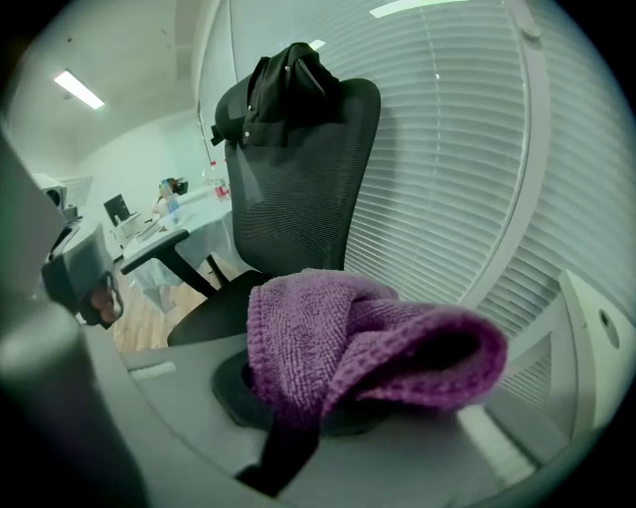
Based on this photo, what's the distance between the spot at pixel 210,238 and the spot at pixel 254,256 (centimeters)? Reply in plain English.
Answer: The straight-line distance between the spot at pixel 210,238 and the spot at pixel 254,256 is 21.7 centimeters.
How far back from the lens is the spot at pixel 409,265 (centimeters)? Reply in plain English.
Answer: Measured from the camera, the spot at pixel 409,265 is 36.7 centimeters away.
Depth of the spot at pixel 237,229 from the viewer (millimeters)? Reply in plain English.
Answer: The z-distance from the camera to the spot at pixel 237,229 is 512 millimeters.
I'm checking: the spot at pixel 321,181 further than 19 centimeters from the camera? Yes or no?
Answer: yes
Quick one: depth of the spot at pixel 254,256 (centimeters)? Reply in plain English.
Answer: The distance from the camera to the spot at pixel 254,256 is 52.3 centimeters.
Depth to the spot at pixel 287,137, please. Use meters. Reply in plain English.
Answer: Along the camera's viewing axis, the spot at pixel 287,137 is 0.290 meters out.
